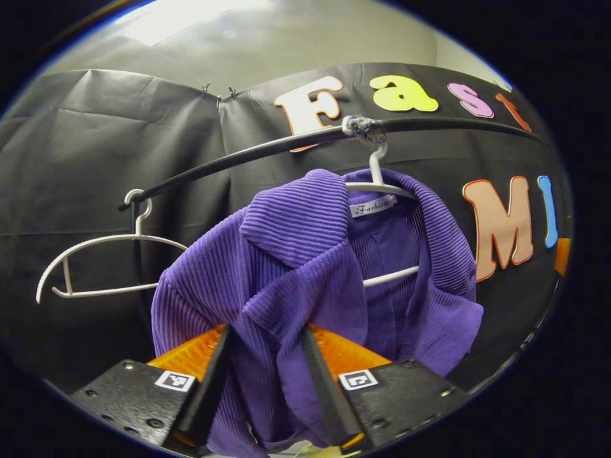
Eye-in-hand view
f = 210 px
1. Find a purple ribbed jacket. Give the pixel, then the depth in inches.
(300, 254), 4.9 inches
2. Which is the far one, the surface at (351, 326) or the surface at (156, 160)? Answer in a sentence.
The surface at (156, 160) is more distant.
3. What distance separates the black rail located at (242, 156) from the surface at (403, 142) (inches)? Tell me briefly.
Roughly 18.7 inches.
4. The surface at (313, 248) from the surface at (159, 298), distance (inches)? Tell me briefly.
Around 4.3 inches.
